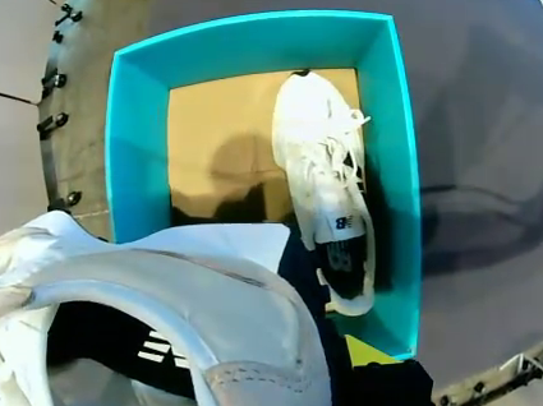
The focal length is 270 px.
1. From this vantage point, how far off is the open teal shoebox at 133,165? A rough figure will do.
Approximately 279 mm.
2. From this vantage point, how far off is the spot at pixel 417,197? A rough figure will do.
Approximately 222 mm.
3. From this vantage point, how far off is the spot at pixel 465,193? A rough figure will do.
Approximately 352 mm.
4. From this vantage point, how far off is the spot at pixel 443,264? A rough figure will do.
Approximately 359 mm.
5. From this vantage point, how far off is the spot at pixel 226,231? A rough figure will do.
Approximately 120 mm.
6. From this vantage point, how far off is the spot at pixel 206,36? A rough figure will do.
Approximately 243 mm.
